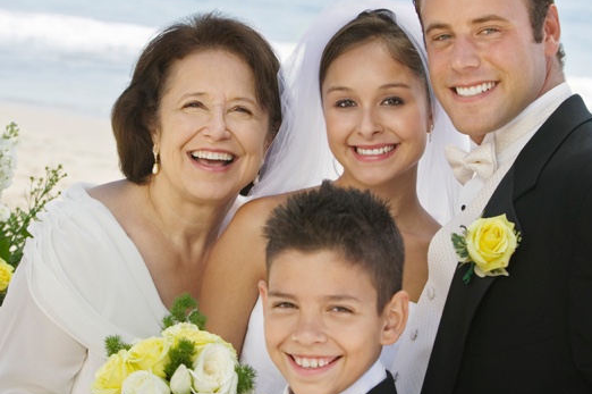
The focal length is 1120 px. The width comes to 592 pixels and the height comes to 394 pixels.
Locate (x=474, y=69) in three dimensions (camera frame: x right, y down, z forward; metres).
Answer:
(0.53, -0.38, 3.36)

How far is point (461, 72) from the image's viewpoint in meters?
3.38

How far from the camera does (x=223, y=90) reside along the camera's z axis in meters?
4.07

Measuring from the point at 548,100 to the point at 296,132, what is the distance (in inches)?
50.4

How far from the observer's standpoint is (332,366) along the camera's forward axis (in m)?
3.03

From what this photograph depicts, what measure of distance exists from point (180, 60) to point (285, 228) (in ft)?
4.06

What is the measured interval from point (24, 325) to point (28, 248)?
0.31 metres

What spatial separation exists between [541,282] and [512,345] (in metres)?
0.20

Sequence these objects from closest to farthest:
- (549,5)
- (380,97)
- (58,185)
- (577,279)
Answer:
(577,279)
(549,5)
(380,97)
(58,185)

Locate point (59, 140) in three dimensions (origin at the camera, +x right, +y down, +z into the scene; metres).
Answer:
(-3.34, -0.80, 15.73)

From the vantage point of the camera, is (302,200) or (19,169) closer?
(302,200)

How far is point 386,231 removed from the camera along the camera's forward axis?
3.14 m

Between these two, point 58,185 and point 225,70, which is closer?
point 225,70

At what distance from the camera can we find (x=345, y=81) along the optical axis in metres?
4.11

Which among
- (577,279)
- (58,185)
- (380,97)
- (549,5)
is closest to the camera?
(577,279)

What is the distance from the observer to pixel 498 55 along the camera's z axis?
3.34 m

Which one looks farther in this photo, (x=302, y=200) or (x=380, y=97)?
(x=380, y=97)

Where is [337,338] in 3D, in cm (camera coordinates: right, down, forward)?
(11, 38, 301)

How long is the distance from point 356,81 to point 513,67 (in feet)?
2.80

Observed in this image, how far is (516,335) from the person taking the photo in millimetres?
3077

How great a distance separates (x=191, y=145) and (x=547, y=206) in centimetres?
146

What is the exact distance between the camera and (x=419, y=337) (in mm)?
3553

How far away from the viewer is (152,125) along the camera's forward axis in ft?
13.8
